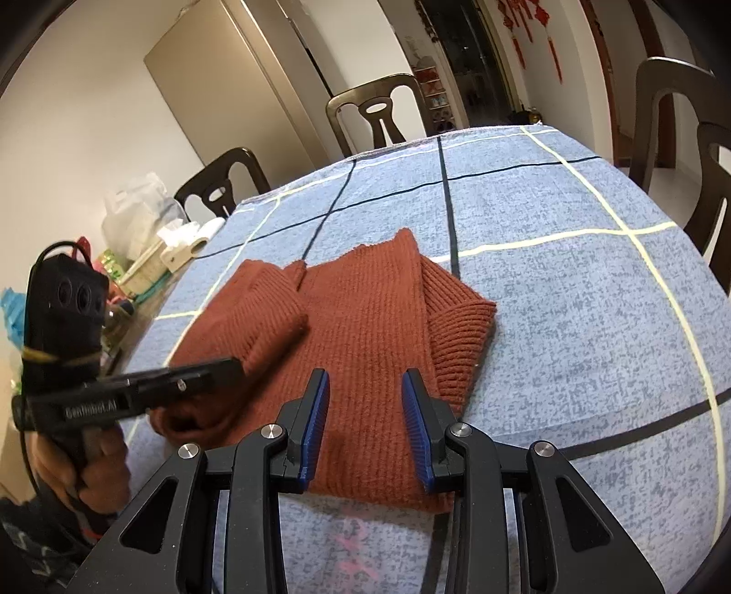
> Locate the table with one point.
(594, 283)
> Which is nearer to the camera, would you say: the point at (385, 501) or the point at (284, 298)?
the point at (385, 501)
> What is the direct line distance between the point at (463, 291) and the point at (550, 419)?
91 mm
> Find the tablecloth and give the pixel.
(571, 297)
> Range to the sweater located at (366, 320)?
176 mm
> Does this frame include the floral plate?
no
